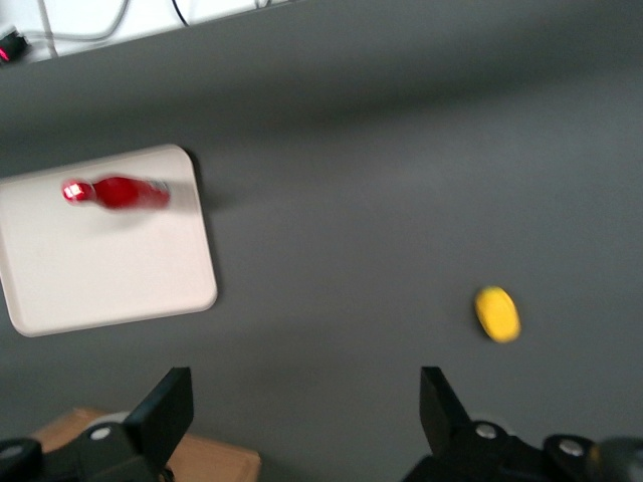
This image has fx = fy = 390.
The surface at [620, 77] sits 55.6 centimeters from the camera.
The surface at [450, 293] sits 60.3 centimeters from the camera.
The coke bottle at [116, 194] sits 49.9 centimeters from the camera.
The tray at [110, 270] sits 64.0 centimeters from the camera.
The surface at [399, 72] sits 58.0 centimeters from the camera.
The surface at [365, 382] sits 62.6 centimeters from the camera.
